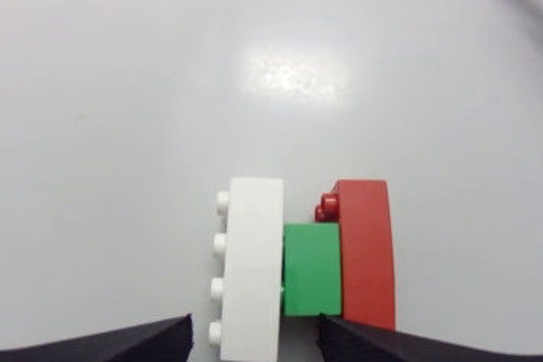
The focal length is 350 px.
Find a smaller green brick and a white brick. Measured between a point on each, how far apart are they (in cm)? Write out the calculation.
Smaller green brick: pixel (312, 269), depth ≈ 11.3 cm
White brick: pixel (250, 266), depth ≈ 11.5 cm
Offset across the image ≈ 2.1 cm
Depth offset = 11.5 - 11.3 = 0.2 cm
Distance = √(offset across the image² + depth offset²) = √(2.1² + 0.2²) = 2.1 cm
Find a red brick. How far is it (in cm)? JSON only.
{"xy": [368, 251], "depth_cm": 11.3}
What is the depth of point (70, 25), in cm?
17.7
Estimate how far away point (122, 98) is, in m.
0.16
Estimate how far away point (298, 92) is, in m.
0.16
